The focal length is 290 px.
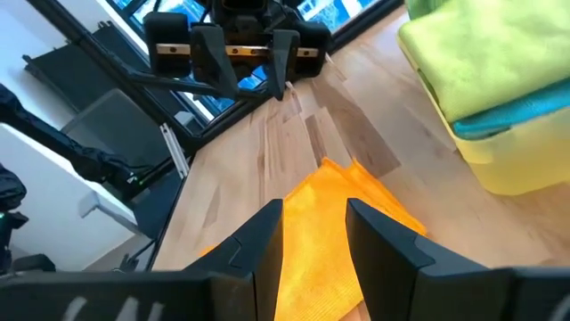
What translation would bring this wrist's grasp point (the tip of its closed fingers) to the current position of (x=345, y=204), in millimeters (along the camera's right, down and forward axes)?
(47, 25, 188)

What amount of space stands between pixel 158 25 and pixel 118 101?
161.9 cm

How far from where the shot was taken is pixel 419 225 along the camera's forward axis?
231mm

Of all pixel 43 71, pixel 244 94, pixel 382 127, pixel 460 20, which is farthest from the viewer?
pixel 43 71

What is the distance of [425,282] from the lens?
5.6 cm

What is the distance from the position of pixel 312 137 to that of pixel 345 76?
16.6 centimetres

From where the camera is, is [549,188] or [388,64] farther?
[388,64]

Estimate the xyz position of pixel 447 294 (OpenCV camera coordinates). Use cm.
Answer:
(2.7, 2.3, 4.9)

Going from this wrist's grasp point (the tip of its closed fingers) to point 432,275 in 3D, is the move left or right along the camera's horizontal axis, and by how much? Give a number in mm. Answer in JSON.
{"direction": "right", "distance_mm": 17}

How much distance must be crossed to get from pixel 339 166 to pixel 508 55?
6.91 inches

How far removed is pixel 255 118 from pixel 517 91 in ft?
1.737

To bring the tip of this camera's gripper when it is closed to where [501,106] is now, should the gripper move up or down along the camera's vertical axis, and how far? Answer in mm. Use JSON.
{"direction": "up", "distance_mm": 63}

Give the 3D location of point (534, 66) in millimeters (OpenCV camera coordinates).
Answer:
(180, -70, 210)

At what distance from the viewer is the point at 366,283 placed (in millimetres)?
85

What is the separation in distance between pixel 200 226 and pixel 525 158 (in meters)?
0.419

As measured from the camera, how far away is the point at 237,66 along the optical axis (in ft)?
0.995

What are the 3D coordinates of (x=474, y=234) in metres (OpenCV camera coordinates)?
(0.133, 0.052, 0.206)

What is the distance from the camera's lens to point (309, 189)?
0.336 meters

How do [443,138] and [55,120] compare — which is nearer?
[443,138]

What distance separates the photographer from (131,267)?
0.443 metres

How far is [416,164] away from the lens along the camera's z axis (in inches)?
11.21

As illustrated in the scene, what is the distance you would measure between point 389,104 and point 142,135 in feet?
5.492

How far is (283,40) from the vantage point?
274 mm

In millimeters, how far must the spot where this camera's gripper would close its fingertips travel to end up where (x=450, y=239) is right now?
156

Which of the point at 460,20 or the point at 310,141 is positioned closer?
the point at 460,20

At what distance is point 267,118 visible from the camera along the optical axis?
0.629 metres

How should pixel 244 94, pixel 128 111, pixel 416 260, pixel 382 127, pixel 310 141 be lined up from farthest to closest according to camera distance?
pixel 128 111 > pixel 244 94 > pixel 310 141 > pixel 382 127 > pixel 416 260
